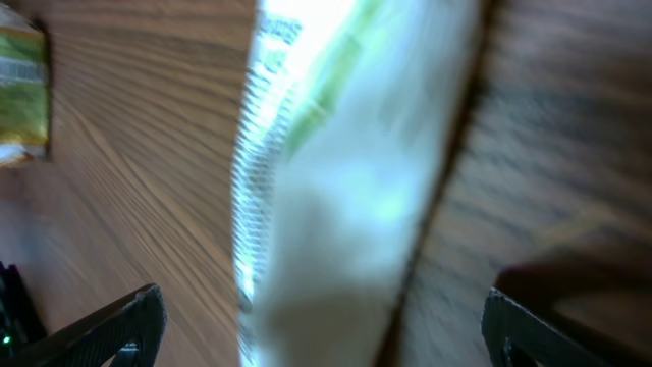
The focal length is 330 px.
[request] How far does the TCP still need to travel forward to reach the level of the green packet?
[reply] ~22.5 centimetres
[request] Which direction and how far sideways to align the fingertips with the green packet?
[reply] 26.2 centimetres to the left
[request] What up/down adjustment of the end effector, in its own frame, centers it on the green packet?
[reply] 4.0 centimetres up
